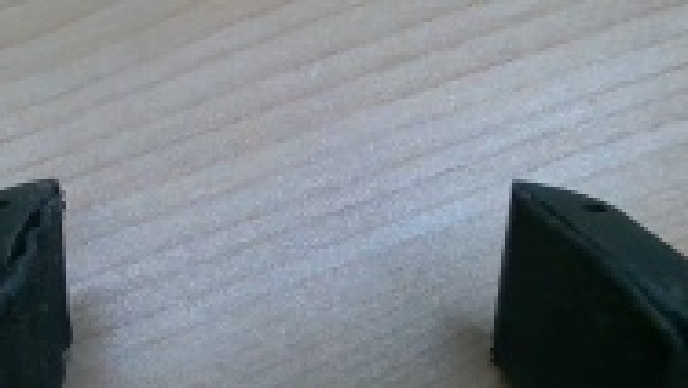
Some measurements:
Operator: Judge whether the spot at pixel [104, 334] lies more than 21 cm away from the camera. Format: JSON
Robot: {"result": false}
Operator: Work out how far the spot at pixel [678, 214] is from the camera's viewpoint. (in cm) Format: JSON
Robot: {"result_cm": 12.9}
Operator: Please report the distance between the lens and the spot at pixel [247, 118]. (in cm) Format: JSON
Robot: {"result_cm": 12.6}
Operator: distance from camera to the spot at pixel [462, 287] in cm? Format: JSON
Robot: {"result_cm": 11.7}
